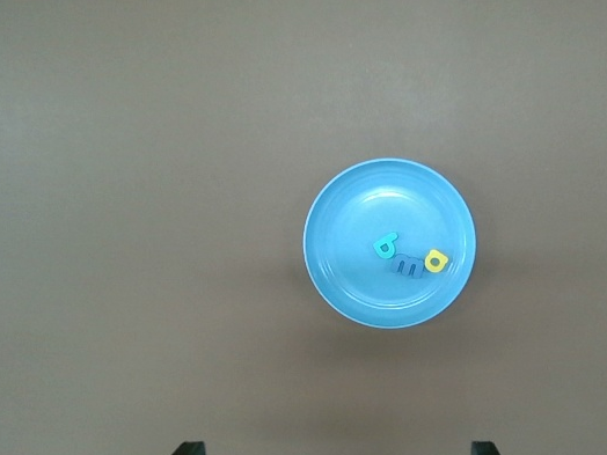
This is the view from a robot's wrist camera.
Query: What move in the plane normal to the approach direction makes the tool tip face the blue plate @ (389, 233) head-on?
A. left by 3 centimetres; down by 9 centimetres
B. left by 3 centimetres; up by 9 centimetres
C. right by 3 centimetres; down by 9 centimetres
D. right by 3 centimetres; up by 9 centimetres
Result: D
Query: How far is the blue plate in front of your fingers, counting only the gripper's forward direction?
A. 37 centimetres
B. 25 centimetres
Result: A
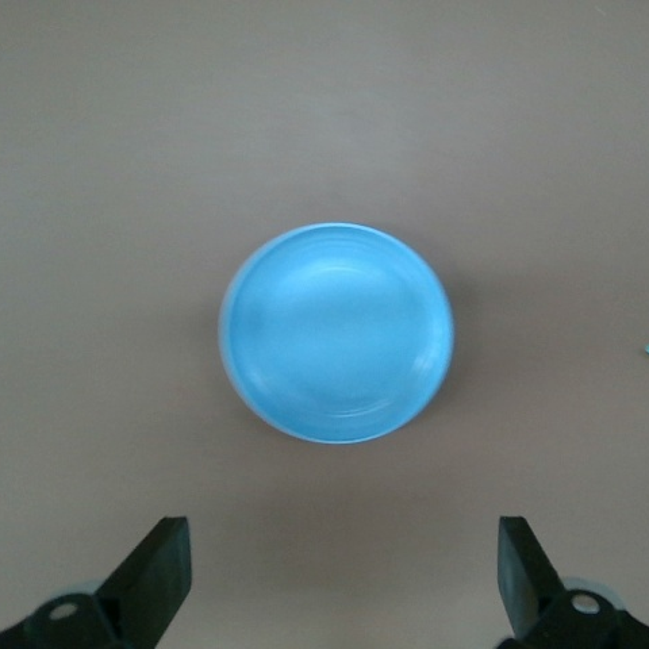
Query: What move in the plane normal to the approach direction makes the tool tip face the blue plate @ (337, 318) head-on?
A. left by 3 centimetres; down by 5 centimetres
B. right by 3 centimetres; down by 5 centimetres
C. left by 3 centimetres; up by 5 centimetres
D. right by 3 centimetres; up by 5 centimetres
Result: C
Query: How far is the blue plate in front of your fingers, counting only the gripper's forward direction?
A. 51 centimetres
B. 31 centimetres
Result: B
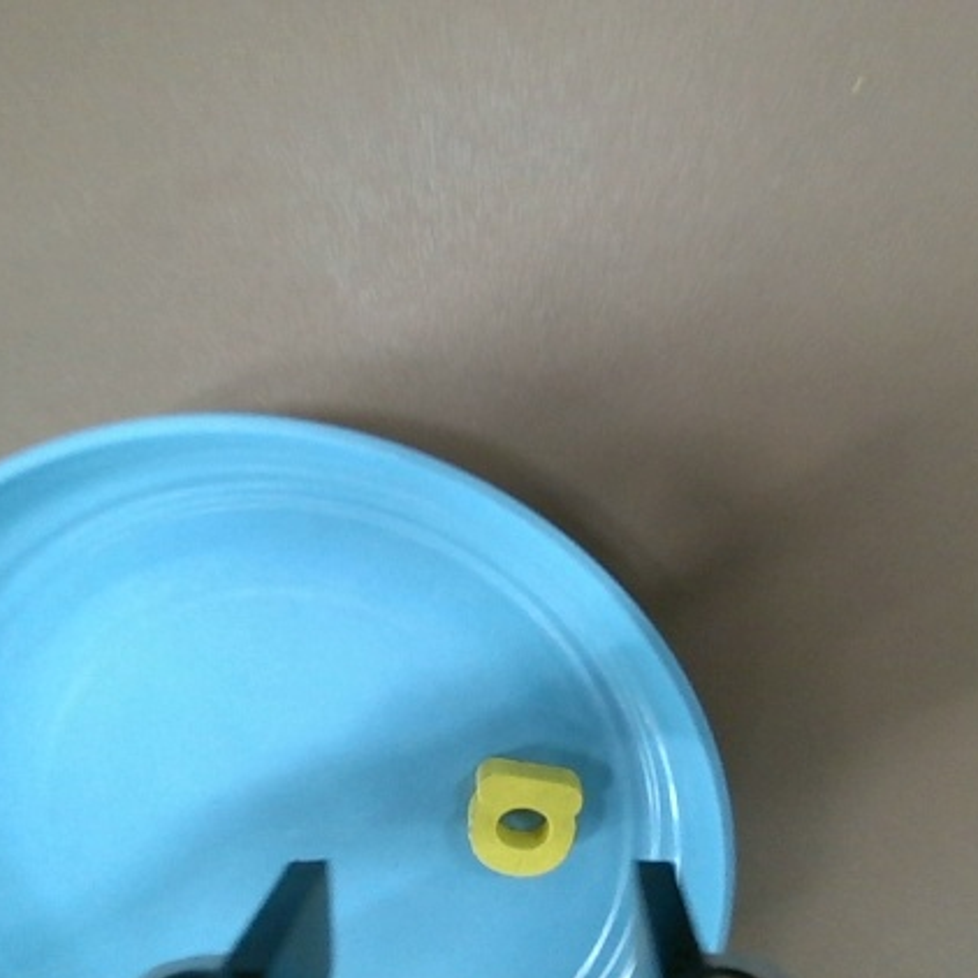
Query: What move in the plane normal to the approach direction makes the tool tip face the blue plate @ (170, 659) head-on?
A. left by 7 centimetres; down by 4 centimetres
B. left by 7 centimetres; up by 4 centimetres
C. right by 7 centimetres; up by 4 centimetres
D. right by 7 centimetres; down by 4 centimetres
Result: B
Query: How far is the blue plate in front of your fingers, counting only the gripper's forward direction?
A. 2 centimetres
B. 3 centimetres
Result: B
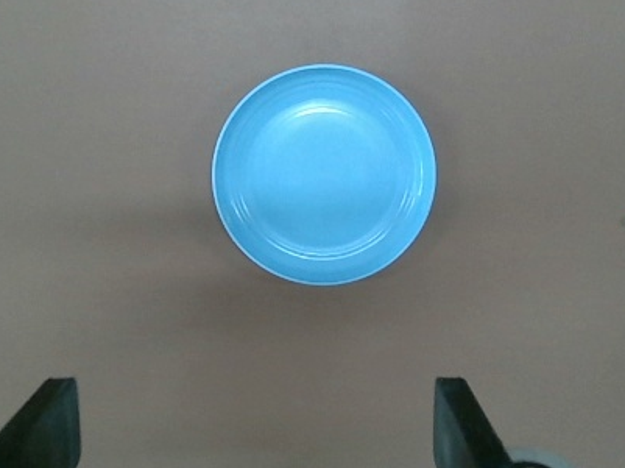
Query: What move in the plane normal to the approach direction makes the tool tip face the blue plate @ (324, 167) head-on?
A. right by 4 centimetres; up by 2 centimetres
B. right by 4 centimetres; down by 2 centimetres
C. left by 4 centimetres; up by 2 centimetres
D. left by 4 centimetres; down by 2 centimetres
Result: A
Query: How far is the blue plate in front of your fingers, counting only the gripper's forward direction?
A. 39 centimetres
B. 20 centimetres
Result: A
